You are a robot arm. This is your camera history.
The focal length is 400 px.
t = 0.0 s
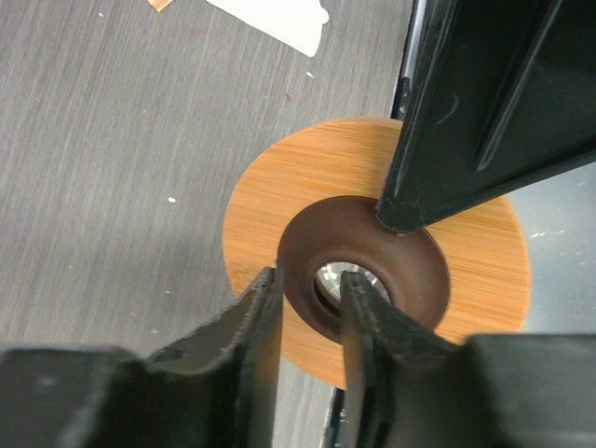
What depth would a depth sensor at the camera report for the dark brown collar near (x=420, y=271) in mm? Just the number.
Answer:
140
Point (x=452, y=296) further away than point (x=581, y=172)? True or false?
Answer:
False.
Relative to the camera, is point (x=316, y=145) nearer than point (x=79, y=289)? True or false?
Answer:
True.
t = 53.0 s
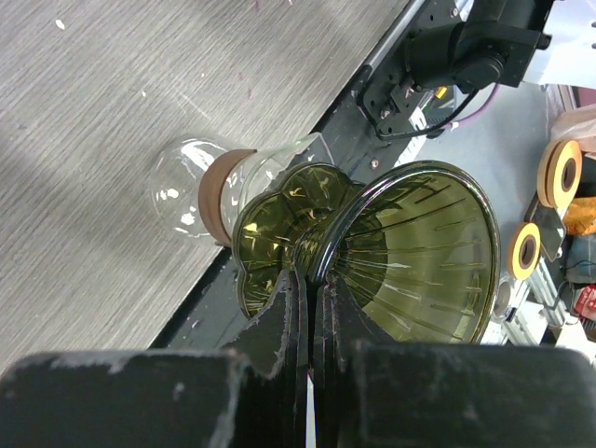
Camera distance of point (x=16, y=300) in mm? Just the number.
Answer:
276
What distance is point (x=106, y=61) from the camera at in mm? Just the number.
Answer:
283
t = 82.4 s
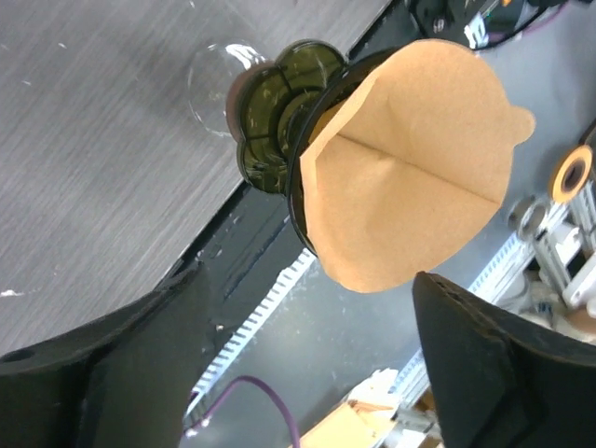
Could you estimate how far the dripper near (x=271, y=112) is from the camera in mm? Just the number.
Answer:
218
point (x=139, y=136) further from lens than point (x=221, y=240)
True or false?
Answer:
False.
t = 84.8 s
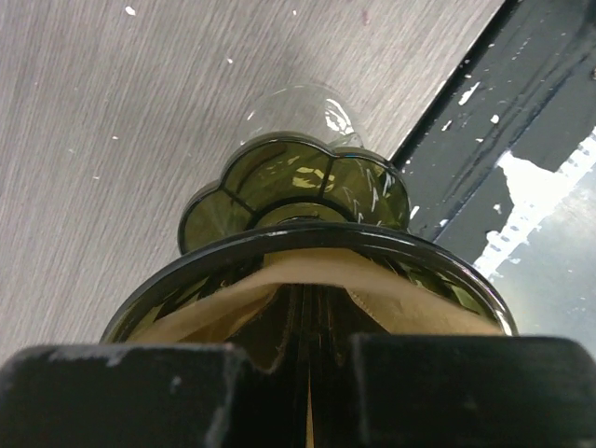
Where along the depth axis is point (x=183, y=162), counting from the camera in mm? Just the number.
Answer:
290
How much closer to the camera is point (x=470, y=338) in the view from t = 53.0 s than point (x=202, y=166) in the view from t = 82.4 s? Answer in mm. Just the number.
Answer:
190
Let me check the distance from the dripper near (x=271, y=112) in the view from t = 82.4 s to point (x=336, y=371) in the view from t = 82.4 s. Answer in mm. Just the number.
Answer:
482
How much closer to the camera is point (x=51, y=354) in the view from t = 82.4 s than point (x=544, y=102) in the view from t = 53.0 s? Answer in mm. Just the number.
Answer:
612
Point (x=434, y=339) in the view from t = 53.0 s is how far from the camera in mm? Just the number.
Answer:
182
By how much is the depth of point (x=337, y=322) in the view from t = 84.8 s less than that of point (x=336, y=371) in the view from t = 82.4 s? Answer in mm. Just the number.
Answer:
514
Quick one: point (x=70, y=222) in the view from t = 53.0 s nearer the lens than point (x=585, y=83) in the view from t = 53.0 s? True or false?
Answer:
True.
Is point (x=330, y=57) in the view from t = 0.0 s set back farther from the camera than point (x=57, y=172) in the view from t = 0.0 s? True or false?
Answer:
True.
